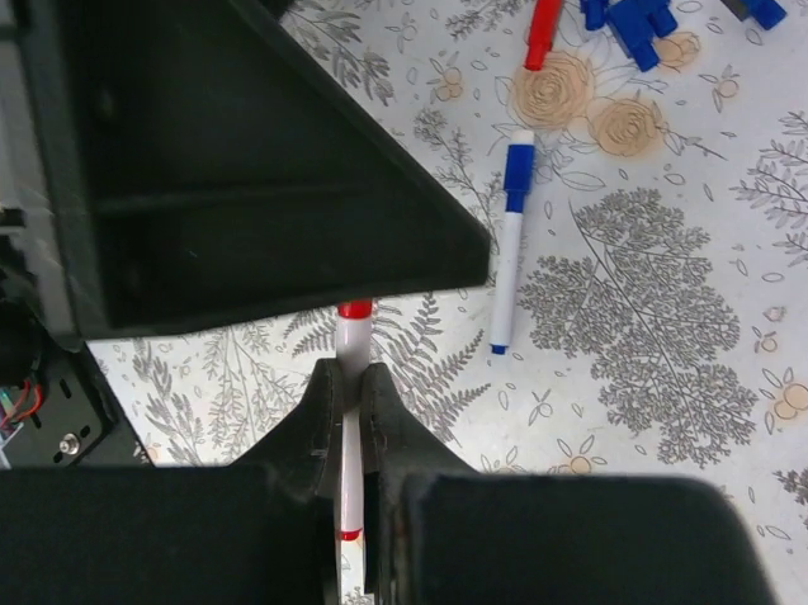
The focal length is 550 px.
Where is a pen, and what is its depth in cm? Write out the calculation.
Location: (520, 151)
Opposite edges: (498, 354), (523, 130)
Size in pixels = √((523 − 498)² + (354 − 130)²) = 225 px
True size ≈ 11.2 cm
Distance = focal length × true size / size in pixels = 550 × 11.2 / 225 = 27.4 cm
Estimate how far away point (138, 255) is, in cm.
10.2
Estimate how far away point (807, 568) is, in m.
0.234
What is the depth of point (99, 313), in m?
0.091
